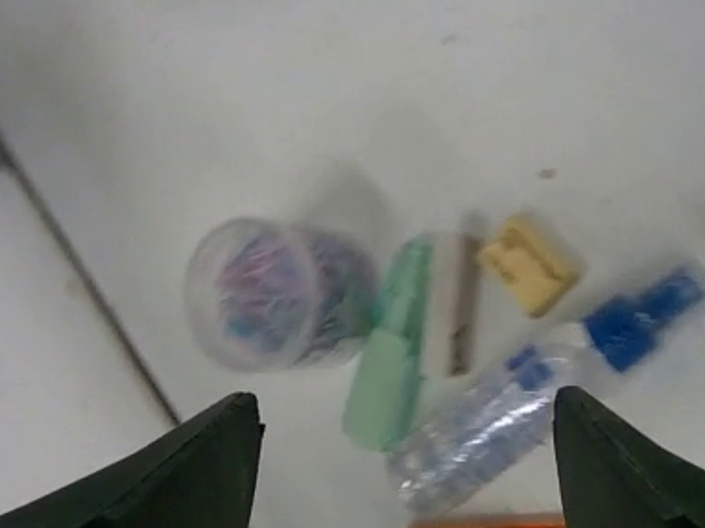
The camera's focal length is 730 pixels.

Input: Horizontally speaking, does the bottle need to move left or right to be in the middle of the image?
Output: left
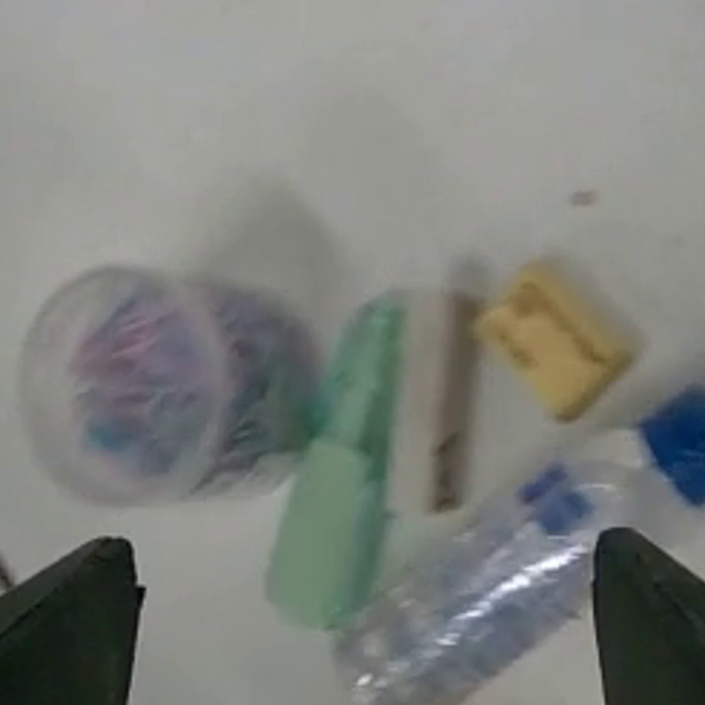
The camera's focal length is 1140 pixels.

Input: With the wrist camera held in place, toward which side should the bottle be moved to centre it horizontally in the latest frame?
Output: left
